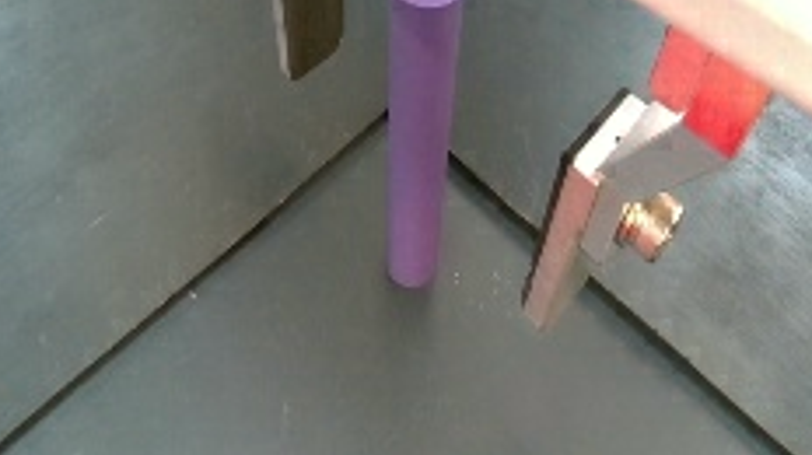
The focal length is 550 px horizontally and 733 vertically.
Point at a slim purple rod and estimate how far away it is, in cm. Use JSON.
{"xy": [425, 124], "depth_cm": 26.2}
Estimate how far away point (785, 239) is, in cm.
28.8
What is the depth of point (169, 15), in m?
0.33
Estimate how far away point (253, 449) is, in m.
0.30
